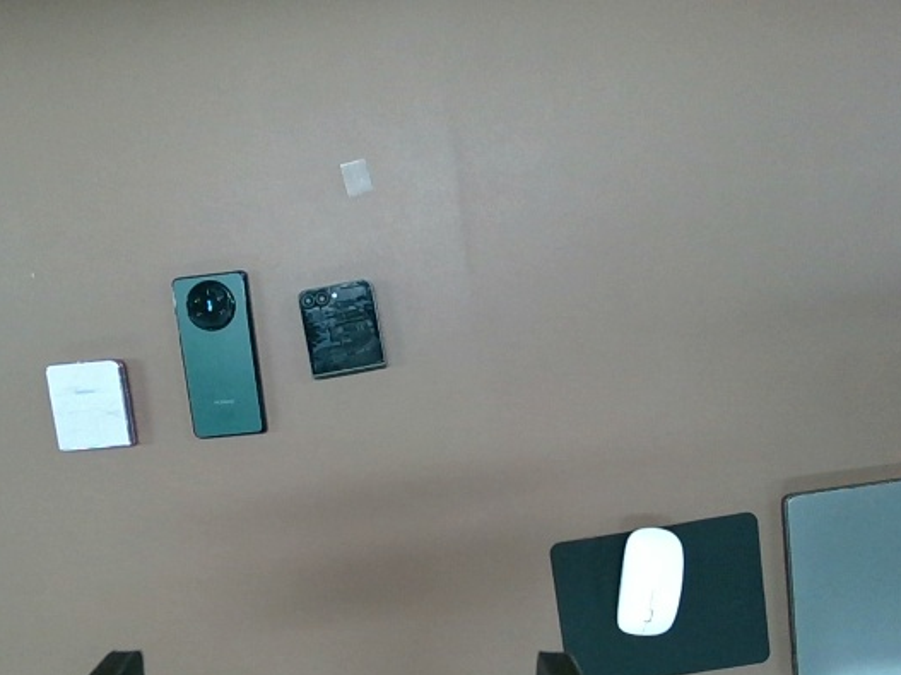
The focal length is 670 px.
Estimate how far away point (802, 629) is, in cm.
66.0
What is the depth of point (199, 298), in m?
0.630
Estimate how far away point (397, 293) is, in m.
0.632
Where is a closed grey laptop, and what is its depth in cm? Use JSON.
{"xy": [859, 581], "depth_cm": 65.1}
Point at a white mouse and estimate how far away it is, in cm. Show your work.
Location: (652, 581)
Opposite edges: (645, 636), (657, 528)
Size in the image = √((657 − 645)² + (636 − 528)²) = 109 px
True size ≈ 11.2 cm
Distance = focal length × true size ÷ size in the image = 670 × 11.2 ÷ 109 = 68.8 cm
